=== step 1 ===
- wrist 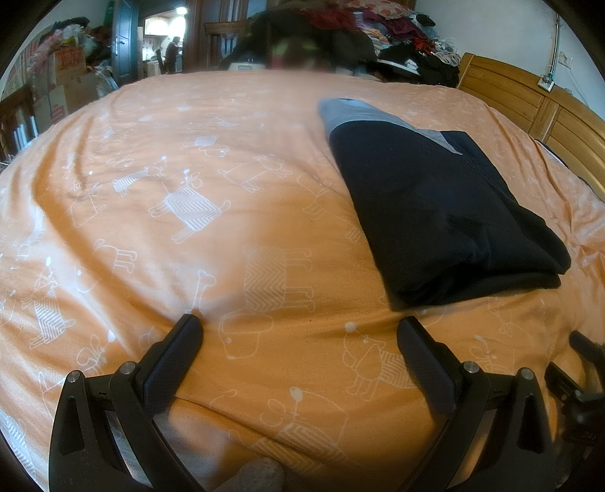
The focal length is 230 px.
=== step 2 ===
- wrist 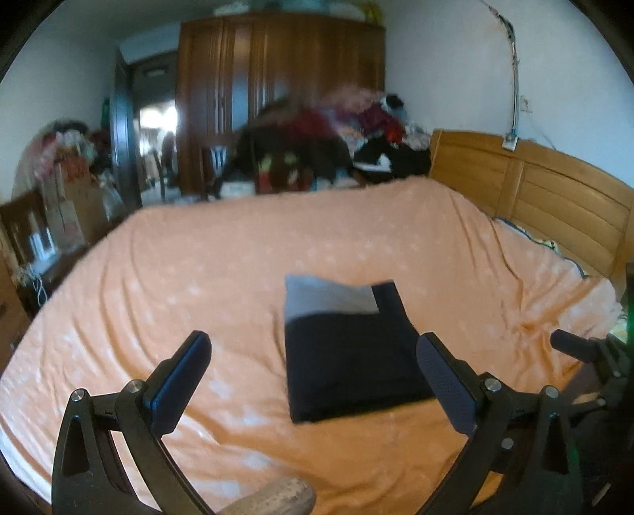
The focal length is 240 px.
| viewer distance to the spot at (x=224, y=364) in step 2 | 38.7 centimetres |
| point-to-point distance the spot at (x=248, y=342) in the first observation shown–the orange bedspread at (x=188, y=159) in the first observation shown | 16.1 centimetres |
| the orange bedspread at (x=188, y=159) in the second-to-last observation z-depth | 17.3 centimetres |
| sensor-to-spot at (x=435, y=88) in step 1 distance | 81.5 centimetres |
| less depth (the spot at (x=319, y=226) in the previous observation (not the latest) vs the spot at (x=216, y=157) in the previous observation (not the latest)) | The spot at (x=319, y=226) in the previous observation (not the latest) |
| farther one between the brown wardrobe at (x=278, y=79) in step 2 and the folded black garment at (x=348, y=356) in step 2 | The brown wardrobe |
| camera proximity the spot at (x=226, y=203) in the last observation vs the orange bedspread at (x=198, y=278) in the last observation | The orange bedspread at (x=198, y=278) in the last observation |
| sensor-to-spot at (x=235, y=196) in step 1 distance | 14.7 centimetres |
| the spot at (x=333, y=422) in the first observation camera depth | 7.3 centimetres |
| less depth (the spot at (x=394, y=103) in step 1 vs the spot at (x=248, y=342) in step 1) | The spot at (x=248, y=342) in step 1 |
